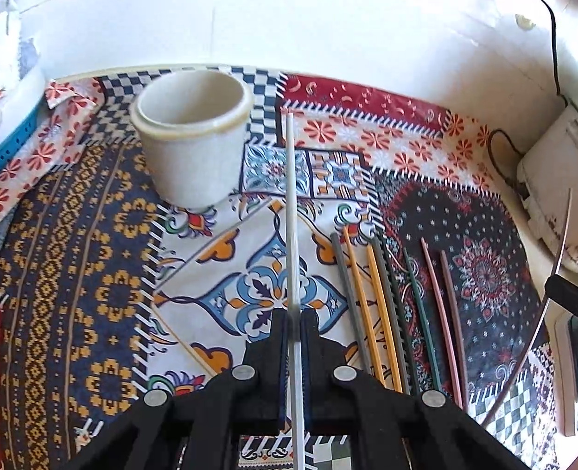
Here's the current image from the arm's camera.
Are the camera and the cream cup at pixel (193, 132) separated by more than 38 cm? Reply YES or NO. NO.
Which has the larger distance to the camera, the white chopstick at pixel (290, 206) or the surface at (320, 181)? The surface at (320, 181).
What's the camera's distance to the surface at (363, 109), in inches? 13.9 in.
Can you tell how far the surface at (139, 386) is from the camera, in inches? 6.3 in.
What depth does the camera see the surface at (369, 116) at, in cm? 35.9 cm.
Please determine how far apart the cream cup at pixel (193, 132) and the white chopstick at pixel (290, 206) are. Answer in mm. 78 mm.
